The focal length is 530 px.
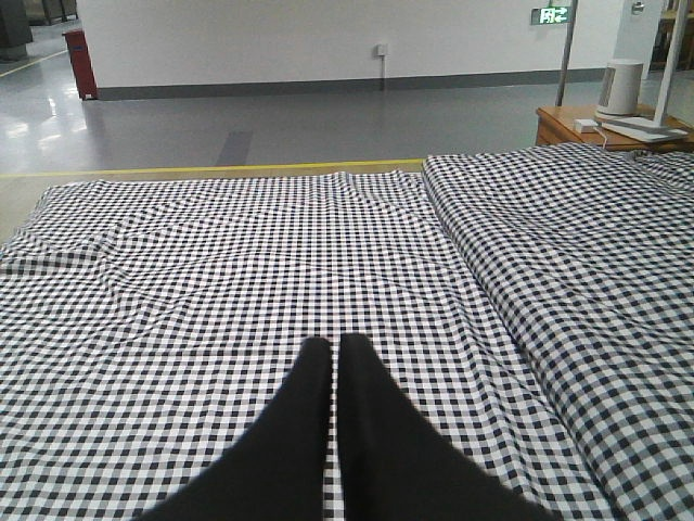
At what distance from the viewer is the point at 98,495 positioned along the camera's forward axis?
59.4cm

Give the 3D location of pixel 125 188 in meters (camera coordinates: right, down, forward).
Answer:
(-0.560, -0.130, 1.437)

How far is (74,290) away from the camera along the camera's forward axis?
3.207 ft

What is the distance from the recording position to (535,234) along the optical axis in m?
0.98

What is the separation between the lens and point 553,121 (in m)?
1.91

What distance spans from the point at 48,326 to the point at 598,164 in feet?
3.82

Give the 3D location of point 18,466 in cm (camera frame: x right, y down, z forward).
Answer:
(-36.8, 26.8, 62.8)

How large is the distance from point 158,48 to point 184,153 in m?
1.80

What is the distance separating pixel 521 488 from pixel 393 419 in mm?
582

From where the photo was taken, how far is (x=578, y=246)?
36.53 inches

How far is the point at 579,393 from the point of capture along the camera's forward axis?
25.16 inches

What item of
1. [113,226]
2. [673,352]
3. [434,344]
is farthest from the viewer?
[113,226]

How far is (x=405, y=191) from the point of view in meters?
1.35

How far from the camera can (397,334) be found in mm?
834

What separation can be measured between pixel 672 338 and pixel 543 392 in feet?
0.58

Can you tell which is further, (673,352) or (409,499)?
(673,352)

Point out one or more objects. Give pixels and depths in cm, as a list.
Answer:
- checked bed (218, 262): 105.8 cm

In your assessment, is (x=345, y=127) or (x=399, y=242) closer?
(x=399, y=242)
